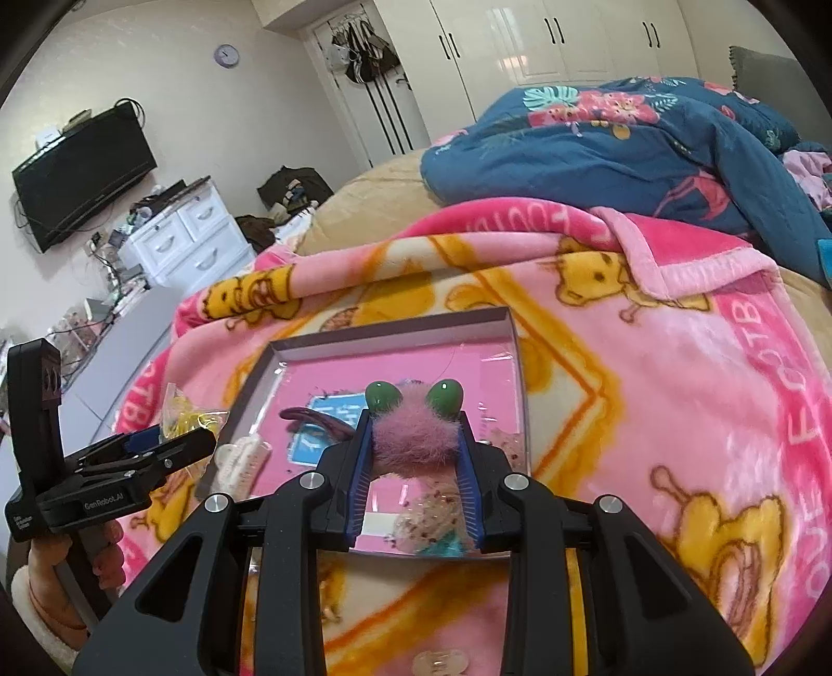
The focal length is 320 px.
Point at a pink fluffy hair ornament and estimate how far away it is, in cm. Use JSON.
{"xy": [414, 416], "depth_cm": 11.4}
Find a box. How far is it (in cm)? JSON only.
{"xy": [322, 372], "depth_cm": 37.5}
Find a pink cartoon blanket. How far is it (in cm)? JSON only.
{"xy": [680, 388], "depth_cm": 19.9}
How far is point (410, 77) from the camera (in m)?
1.832
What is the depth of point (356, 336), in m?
0.363
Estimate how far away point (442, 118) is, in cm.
205.3
